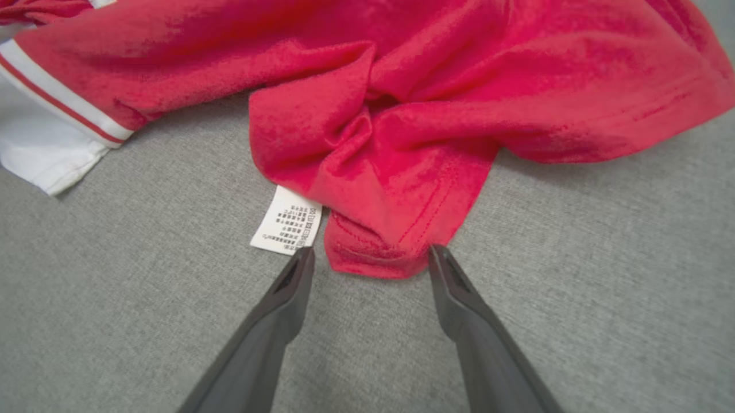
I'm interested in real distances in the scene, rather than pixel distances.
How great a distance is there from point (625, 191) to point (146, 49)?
213 millimetres

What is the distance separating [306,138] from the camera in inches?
4.37

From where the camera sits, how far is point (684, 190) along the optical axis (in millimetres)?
110

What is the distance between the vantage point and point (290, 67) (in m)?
0.12

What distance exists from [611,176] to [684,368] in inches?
2.85

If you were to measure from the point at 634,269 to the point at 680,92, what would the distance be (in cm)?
6.6

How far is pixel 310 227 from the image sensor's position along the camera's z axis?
4.57 inches

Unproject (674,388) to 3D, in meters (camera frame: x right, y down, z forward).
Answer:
(0.093, 0.048, 0.081)

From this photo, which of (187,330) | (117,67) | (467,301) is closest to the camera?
(467,301)

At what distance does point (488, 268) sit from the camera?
10.2cm

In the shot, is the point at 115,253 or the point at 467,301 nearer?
the point at 467,301

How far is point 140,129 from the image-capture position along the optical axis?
156mm

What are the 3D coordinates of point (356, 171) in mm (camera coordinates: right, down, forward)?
(-5, -23, 113)

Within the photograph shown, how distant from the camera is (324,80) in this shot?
113mm

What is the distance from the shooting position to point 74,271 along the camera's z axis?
124 mm

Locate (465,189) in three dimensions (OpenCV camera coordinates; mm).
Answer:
(40, -17, 116)

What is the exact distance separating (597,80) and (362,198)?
0.343 feet

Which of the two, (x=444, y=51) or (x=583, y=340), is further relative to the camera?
(x=444, y=51)

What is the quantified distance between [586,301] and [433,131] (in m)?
0.08

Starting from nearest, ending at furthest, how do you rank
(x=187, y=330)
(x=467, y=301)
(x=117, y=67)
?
1. (x=467, y=301)
2. (x=187, y=330)
3. (x=117, y=67)

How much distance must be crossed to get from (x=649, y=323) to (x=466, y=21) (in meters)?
0.13

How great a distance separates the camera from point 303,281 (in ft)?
0.29

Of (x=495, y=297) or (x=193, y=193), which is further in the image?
(x=193, y=193)
